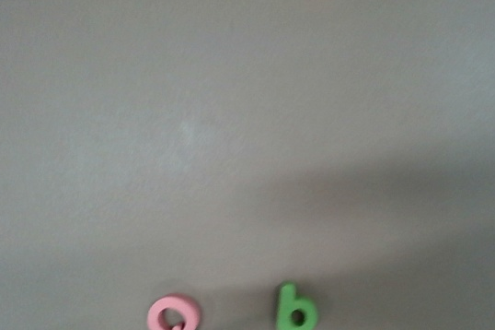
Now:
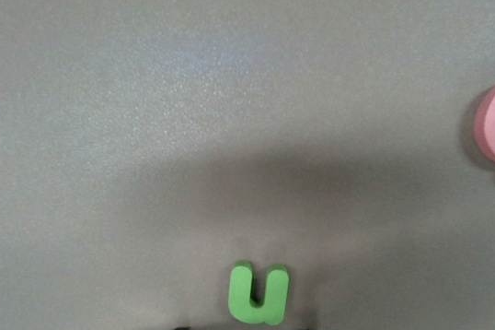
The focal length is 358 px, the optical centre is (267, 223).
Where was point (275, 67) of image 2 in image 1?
[38, 285]
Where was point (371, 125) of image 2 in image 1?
[92, 316]
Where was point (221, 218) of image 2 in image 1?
out of view
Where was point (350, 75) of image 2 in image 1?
[77, 290]
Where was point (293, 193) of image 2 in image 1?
out of view
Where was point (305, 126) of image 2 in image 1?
[57, 315]
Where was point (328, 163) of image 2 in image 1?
out of view
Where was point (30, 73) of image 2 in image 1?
out of view
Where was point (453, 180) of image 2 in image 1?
out of view
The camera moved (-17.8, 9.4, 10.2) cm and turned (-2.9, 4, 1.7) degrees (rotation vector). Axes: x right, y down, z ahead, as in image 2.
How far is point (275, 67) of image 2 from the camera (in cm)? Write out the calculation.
Match in image 1: (38, 285)
Lens distortion: small
With the camera's turn undone = (38, 285) rotated by (2.9, -4, -1.7) degrees = (5, 276)
Parallax in x = 5 - 275 = -270 px
Pixels from centre = 5 - 267 = -262 px
Depth = (focal length * move right - pixels from centre * move ahead) / parallax = (358 * (-17.8) - (-262) * 10.2) / (-270) = (-6372.4 - (-2672.4)) / (-270) = -3700 / (-270) = 13.7 cm
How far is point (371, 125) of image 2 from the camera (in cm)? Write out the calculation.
Match in image 1: (92, 316)
Lens distortion: small
With the camera's turn undone = (92, 316) rotated by (2.9, -4, -1.7) degrees = (65, 306)
Parallax in x = 65 - 371 = -306 px
Pixels from centre = 65 - 267 = -202 px
Depth = (focal length * move right - pixels from centre * move ahead) / parallax = (358 * (-17.8) - (-202) * 10.2) / (-306) = (-6372.4 - (-2060.4)) / (-306) = -4312 / (-306) = 14.1 cm
